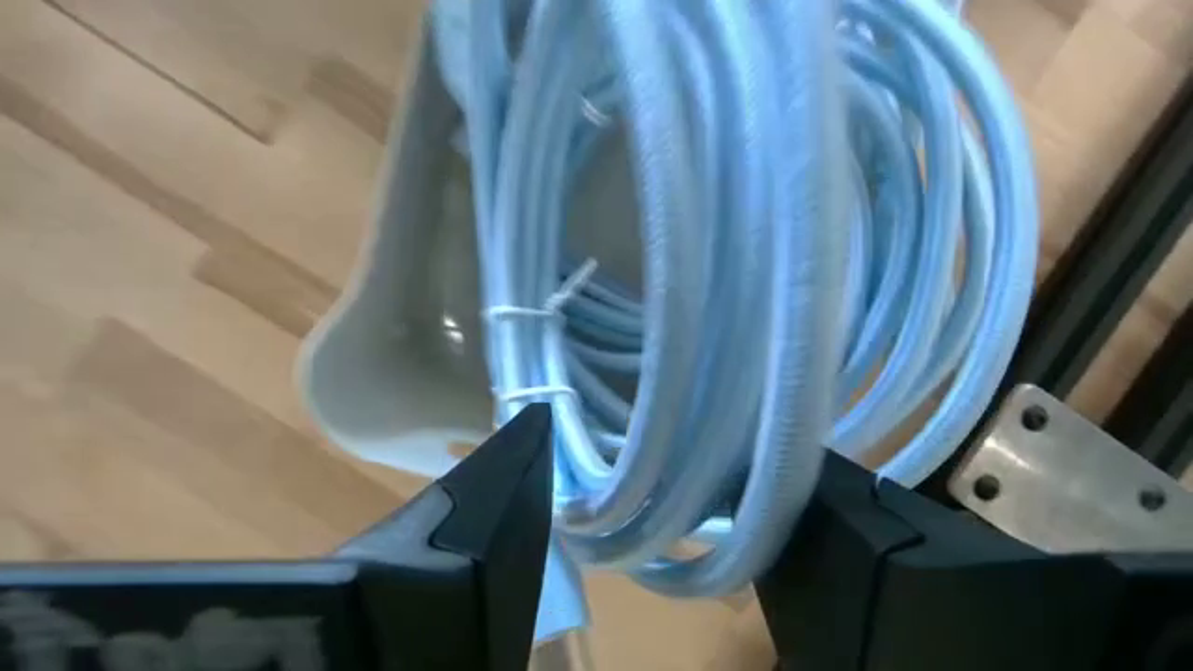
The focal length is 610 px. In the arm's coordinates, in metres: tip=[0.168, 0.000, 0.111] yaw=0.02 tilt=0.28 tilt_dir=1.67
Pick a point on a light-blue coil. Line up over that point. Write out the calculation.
Light-blue coil: at (748, 280)
Where the gripper would land: (651, 436)
Gap right in the picture ≈ 0.010 m
Gap up in the picture ≈ 0.028 m
Picture right, in the arm's axes = (cos(yaw), sin(yaw)) = (cos(0.02), sin(0.02)) = (1.000, 0.020)
Picture up, in the arm's axes = (-sin(yaw), cos(yaw)) = (-0.020, 1.000)
Move = gap right × picture right + gap up × picture up = 0.010 × (1.000, 0.020) + 0.028 × (-0.020, 1.000) = (0.009, 0.028) m
Goal = tip + move = (0.168, 0.000) + (0.009, 0.028) = (0.177, 0.028) m
Length of the move = √(0.009² + 0.028²) = 0.029 m
Lined up before moving (within 0.02 m)? 0.029 ≥ 0.02, so no
